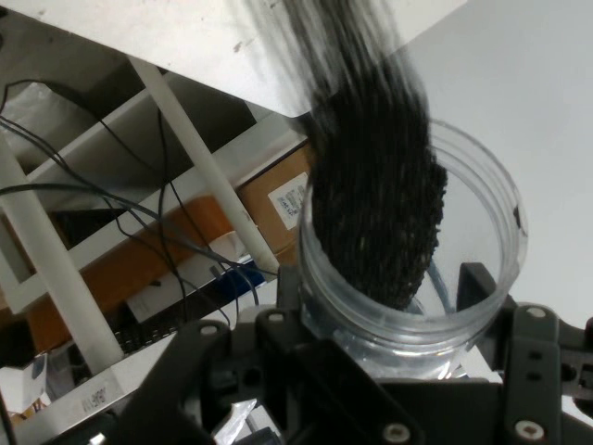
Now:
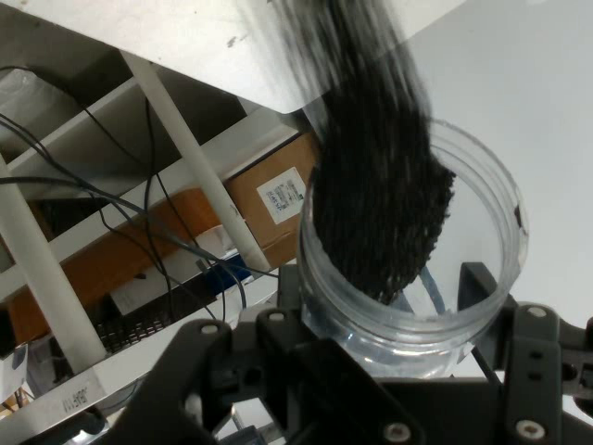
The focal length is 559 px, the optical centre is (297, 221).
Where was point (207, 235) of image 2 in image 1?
[220, 241]
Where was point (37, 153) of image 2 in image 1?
[56, 163]
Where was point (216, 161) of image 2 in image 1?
[227, 169]
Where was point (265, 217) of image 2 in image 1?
[277, 222]
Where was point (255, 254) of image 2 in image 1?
[267, 259]
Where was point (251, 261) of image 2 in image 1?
[264, 266]
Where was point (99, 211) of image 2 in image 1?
[116, 220]
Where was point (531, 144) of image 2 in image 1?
[539, 142]
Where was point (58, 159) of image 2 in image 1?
[76, 169]
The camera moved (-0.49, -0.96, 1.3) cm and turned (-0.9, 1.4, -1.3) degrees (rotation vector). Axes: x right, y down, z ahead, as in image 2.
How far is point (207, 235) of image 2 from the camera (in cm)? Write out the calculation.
Match in image 1: (220, 241)
Lens distortion: small
Without the rotation = (220, 241) rotated by (0.9, -1.4, 1.3) degrees = (206, 230)
Disparity in y = 230 - 235 = -5 px, too small to triangulate
Depth by eye ≈ 115.6 cm
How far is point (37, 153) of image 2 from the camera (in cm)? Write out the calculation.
Match in image 1: (56, 163)
Lens distortion: small
Without the rotation = (56, 163) rotated by (0.9, -1.4, 1.3) degrees = (41, 148)
Disparity in y = 148 - 153 = -5 px, too small to triangulate
Depth by eye ≈ 120.8 cm
